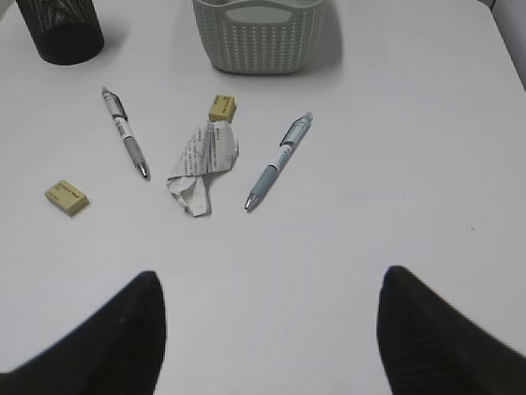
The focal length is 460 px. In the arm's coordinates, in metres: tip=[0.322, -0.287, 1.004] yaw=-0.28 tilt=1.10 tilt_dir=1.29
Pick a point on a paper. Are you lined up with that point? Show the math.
Paper: at (201, 162)
Spot straight below the gripper: below the image
Gap right in the image ≈ -0.063 m
Gap up in the image ≈ 0.238 m
Image right, in the arm's axes = (cos(yaw), sin(yaw)) = (cos(-0.28), sin(-0.28)) = (0.961, -0.276)
Image up, in the arm's axes = (-sin(yaw), cos(yaw)) = (0.276, 0.961)
Move = gap right × image right + gap up × image up = -0.063 × (0.961, -0.276) + 0.238 × (0.276, 0.961) = (0.005, 0.246) m
New position = tip + move = (0.322, -0.287) + (0.005, 0.246) = (0.327, -0.041) m
Length of the move = √(0.005² + 0.246²) = 0.246 m
Lined up (within 0.02 m)? 0.246 ≥ 0.02, so no
